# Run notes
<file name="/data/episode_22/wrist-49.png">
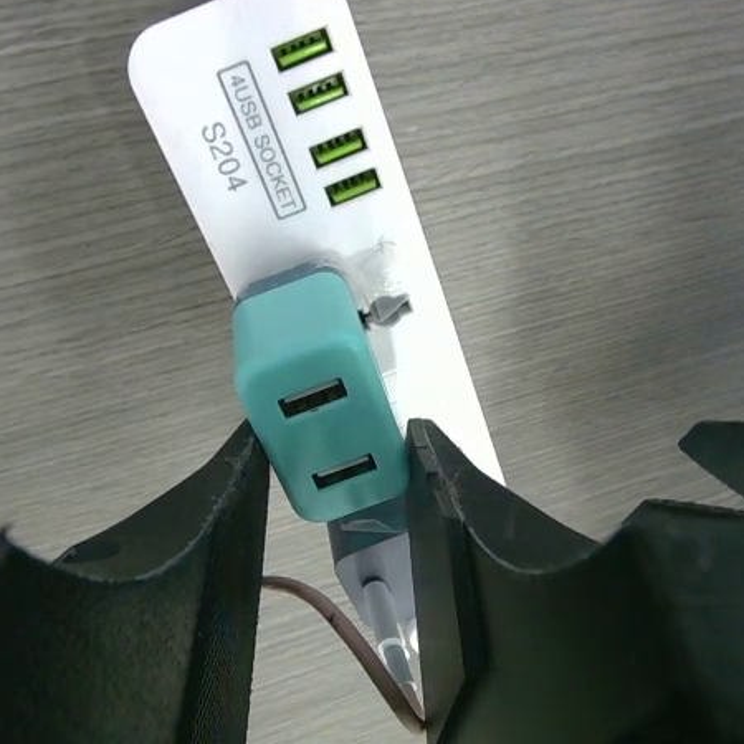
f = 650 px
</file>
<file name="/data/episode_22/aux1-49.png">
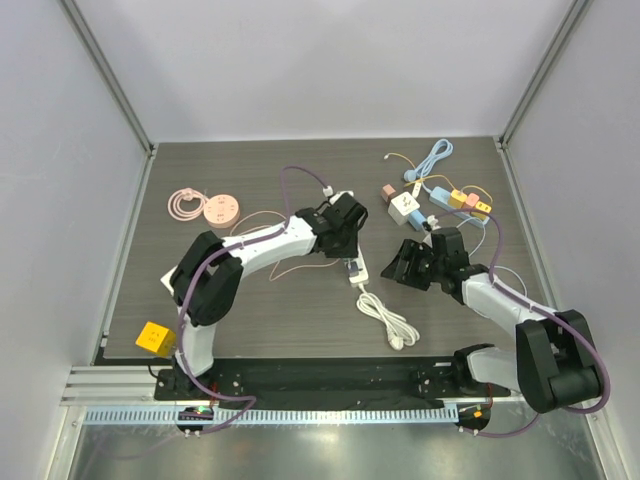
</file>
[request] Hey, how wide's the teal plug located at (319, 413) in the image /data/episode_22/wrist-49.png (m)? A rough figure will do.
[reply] Roughly 0.03 metres.
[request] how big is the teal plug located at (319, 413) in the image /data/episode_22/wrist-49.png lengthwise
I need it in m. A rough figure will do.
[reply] Roughly 0.05 metres.
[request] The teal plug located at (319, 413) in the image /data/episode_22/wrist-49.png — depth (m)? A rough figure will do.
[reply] Roughly 0.12 metres.
